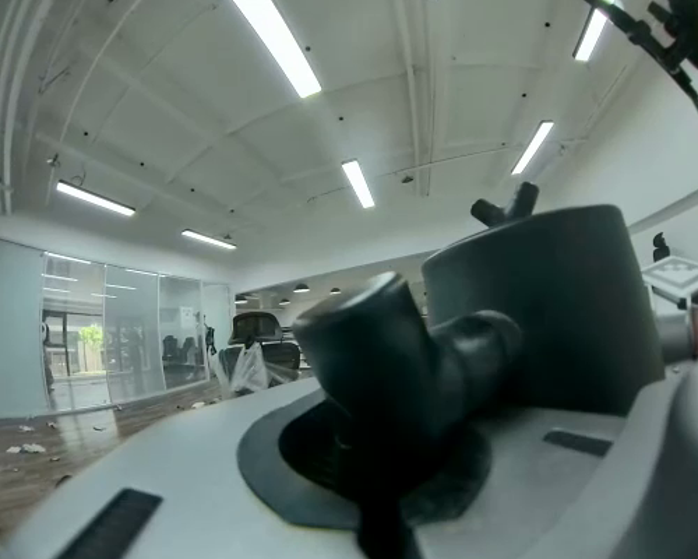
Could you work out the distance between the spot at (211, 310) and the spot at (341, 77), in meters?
roughly 5.697 meters
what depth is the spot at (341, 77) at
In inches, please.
roughly 76.5 inches
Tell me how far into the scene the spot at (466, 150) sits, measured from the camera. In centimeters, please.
roughly 317.6 centimeters
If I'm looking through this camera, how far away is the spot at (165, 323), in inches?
roughly 151.0 inches
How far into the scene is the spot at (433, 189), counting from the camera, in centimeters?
roughly 438.3 centimeters
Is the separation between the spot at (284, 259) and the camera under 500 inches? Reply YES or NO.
YES
